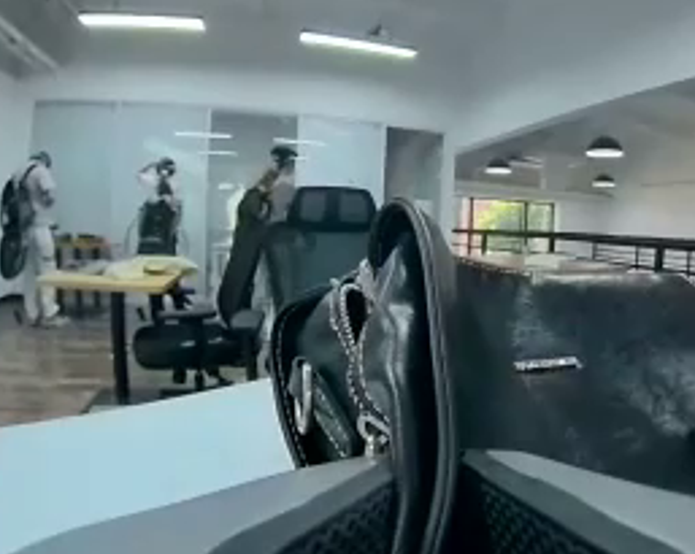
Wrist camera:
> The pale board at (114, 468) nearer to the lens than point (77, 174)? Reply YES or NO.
YES
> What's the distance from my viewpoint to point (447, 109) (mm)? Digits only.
5400
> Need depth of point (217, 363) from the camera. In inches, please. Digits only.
77.0
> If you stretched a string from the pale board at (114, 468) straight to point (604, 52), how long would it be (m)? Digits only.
3.893
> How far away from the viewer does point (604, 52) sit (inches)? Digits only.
105.9
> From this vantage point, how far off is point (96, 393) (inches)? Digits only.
90.8
